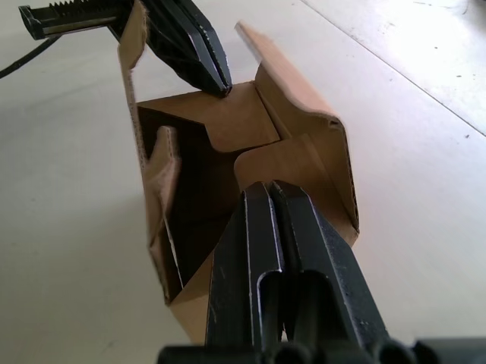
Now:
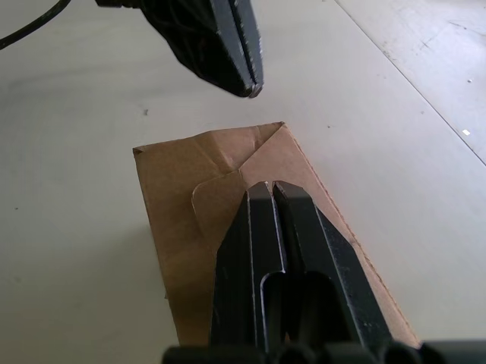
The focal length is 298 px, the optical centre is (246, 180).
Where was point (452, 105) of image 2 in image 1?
[420, 69]
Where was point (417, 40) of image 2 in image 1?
[383, 22]
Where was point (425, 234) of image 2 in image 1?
[397, 179]
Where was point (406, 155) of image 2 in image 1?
[376, 116]
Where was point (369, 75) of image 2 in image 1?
[338, 57]
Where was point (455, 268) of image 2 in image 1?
[427, 203]
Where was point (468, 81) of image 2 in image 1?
[435, 47]
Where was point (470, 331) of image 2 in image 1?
[442, 253]
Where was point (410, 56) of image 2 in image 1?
[377, 35]
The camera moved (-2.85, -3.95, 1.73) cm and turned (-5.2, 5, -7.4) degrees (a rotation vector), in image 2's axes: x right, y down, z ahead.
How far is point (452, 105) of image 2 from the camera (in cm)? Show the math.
In image 1: (420, 69)
Lens distortion: small
Without the rotation = (420, 69) rotated by (5.2, -5, 7.4) degrees = (406, 65)
Shift in x = 406 - 452 = -46 px
Pixels from centre = 406 - 246 = 160 px
Depth = (focal length × move right - pixels from centre × move ahead) / shift = (298 × (-2.85) - 160 × 1.73) / (-46) = (-849.3 - 276.8) / (-46) = -1126.1 / (-46) = 24.5 cm
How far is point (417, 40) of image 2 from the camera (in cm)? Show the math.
In image 1: (383, 22)
Lens distortion: small
Without the rotation = (383, 22) rotated by (5.2, -5, 7.4) degrees = (379, 11)
Shift in x = 379 - 417 = -38 px
Pixels from centre = 379 - 246 = 133 px
Depth = (focal length × move right - pixels from centre × move ahead) / shift = (298 × (-2.85) - 133 × 1.73) / (-38) = (-849.3 - 230.09) / (-38) = -1079.39 / (-38) = 28.4 cm
